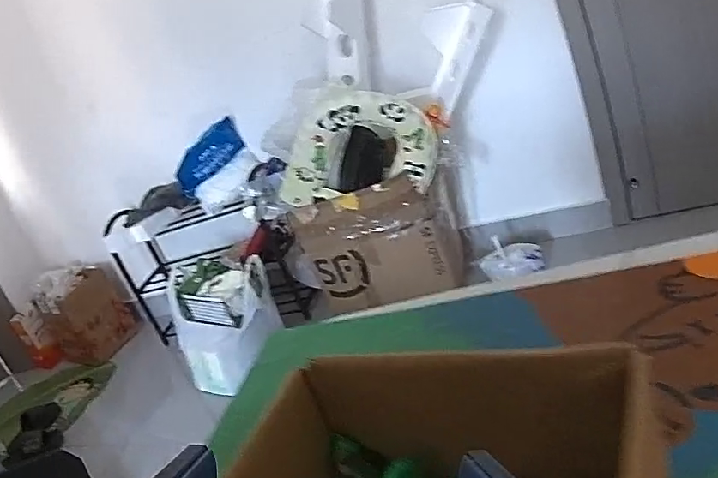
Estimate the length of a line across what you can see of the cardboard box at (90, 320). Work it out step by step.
True size ≈ 30.8 cm
Endpoints: (70, 288), (113, 356)
Size in pixels = √((113 - 70)² + (356 - 288)²) = 80 px
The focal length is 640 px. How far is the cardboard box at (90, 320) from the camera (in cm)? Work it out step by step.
Depth = focal length × true size / size in pixels = 640 × 30.8 / 80 = 246.4 cm
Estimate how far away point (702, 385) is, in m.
0.319
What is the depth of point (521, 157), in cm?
178.6
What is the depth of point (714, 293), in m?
0.375
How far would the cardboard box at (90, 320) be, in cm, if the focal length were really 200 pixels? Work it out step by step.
Depth = focal length × true size / size in pixels = 200 × 30.8 / 80 = 77.0 cm
